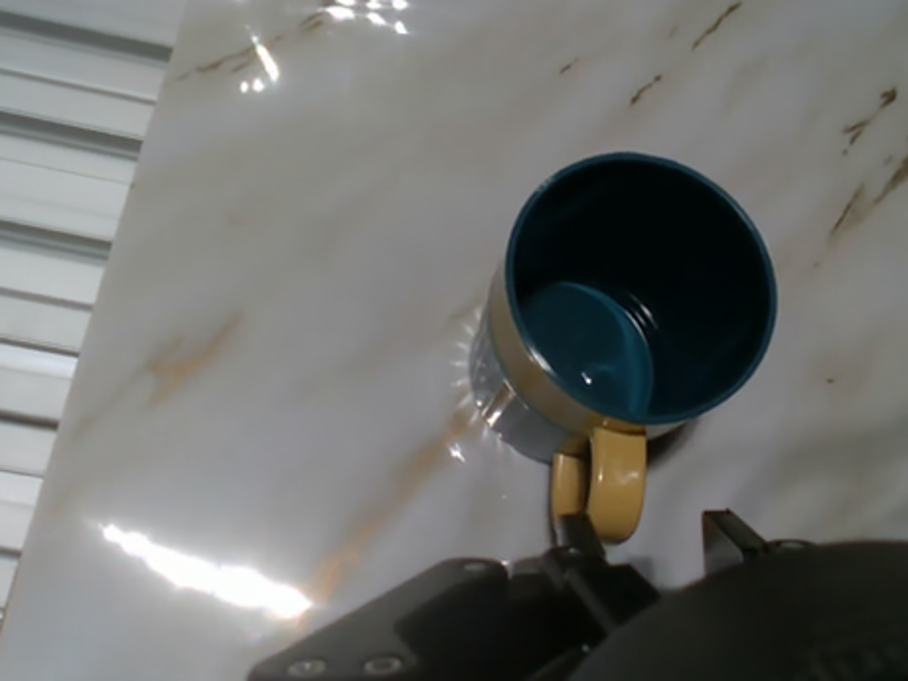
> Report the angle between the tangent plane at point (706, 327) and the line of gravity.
around 4 degrees
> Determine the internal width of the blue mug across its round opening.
around 78 mm
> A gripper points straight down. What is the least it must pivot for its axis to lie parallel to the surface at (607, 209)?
around 2 degrees
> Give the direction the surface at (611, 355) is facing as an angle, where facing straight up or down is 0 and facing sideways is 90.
around 2 degrees
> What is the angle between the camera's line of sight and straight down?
around 17 degrees
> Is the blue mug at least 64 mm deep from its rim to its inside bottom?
yes
